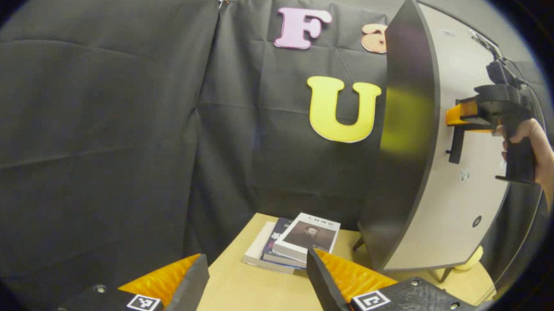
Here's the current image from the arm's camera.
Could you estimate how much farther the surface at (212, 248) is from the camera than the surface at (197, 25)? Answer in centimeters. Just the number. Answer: 23.7
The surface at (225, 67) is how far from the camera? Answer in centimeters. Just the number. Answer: 97.5
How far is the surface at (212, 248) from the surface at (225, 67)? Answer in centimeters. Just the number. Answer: 120.1
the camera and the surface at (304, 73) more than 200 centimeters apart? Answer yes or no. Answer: no
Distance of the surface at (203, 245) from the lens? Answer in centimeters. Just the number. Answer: 107.1
